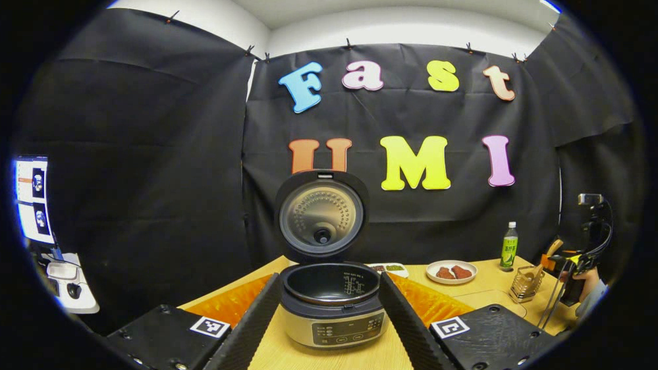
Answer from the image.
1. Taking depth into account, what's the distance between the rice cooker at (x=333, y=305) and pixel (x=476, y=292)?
Roughly 0.469 meters in a straight line.
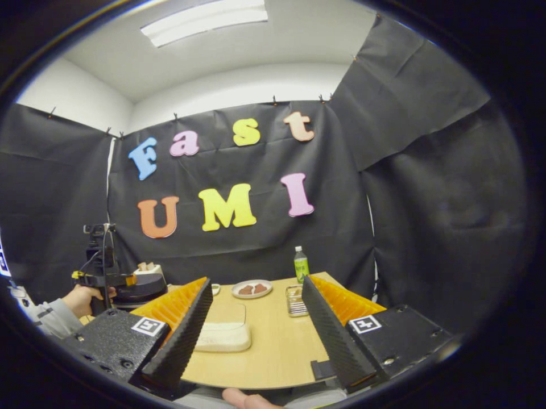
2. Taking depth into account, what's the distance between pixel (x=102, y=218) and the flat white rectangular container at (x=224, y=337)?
Roughly 1.167 meters in a straight line.
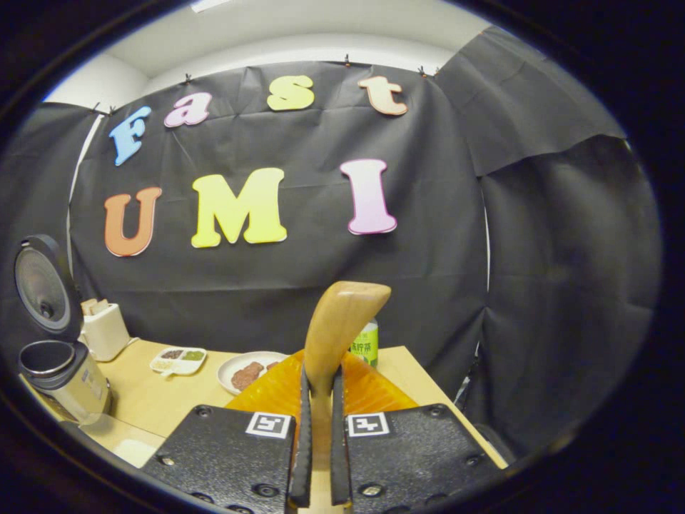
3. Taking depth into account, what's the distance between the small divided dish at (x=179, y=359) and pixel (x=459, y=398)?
Roughly 1.253 meters in a straight line.
